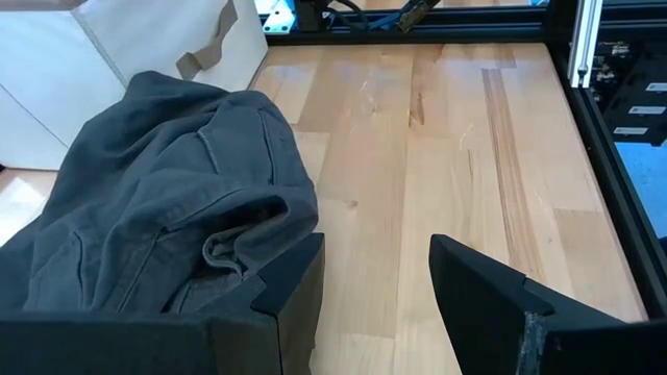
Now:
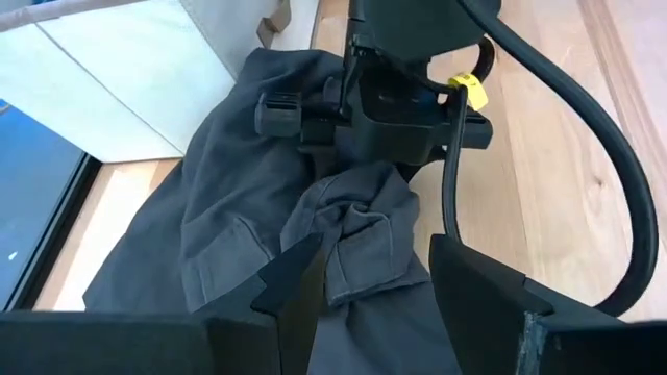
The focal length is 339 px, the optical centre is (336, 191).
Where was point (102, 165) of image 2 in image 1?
[4, 168]
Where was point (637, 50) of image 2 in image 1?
[523, 138]
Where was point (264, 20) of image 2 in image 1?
[188, 55]
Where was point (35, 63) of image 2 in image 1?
out of view
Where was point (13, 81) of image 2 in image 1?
out of view
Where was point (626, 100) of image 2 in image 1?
[509, 179]
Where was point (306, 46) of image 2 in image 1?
[240, 89]
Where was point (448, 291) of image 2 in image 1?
on the gripper
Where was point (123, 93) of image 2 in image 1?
[24, 97]
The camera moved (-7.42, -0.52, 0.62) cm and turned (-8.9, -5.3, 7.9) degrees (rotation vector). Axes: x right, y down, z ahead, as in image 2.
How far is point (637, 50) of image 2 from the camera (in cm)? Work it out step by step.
Same point in image 1: (523, 138)
Lens distortion: small
Corrected for the turn = (523, 138) rotated by (8.9, 5.3, -7.9) degrees = (562, 47)
Parallax in x = 562 − 637 = -75 px
Pixels from centre = 562 − 336 = 226 px
Depth = (focal length × move right − pixels from centre × move ahead) / parallax = (339 × (-7.42) − 226 × 0.62) / (-75) = (-2515.38 − 140.12) / (-75) = -2655.5 / (-75) = 35.4 cm
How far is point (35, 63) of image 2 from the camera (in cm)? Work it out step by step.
Same point in image 1: out of view, so can't triangulate
Depth by eye ≈ 30.0 cm
